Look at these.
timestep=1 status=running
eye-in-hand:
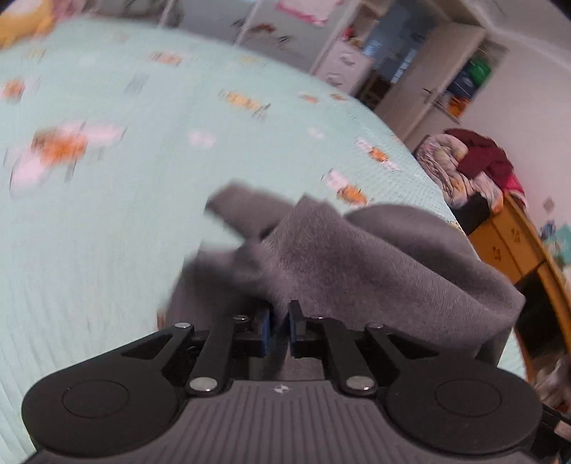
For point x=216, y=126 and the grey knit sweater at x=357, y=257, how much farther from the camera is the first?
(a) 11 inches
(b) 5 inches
a
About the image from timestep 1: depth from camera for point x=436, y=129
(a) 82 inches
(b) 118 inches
a
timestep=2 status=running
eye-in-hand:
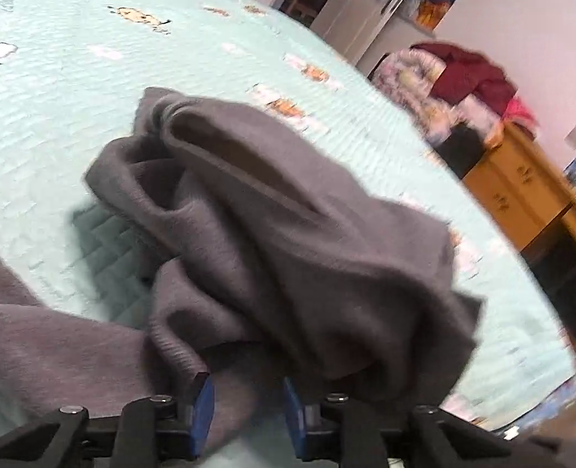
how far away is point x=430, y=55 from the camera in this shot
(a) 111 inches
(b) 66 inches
b
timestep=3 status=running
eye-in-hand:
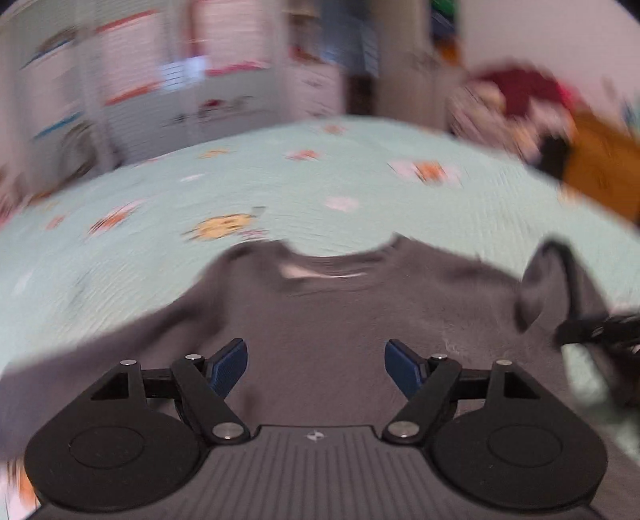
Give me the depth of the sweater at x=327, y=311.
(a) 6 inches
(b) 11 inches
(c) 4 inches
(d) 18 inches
b
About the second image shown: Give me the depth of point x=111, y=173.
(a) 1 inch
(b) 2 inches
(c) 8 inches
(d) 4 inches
c
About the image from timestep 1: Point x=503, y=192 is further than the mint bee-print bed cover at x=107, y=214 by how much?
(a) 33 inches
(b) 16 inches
a
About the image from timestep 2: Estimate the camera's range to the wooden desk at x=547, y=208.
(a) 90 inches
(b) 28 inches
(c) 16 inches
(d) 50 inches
d
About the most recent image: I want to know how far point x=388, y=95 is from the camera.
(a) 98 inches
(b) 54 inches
a
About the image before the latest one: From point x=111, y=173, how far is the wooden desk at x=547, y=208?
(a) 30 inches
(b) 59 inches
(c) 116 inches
b
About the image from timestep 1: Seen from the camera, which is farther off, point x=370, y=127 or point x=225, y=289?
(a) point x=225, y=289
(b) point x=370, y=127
b
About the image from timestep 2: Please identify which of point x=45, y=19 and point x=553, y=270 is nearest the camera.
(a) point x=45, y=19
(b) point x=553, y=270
a
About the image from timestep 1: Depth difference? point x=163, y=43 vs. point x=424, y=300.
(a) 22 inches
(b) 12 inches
a
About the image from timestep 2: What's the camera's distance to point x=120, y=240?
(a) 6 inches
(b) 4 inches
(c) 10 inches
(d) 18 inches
c
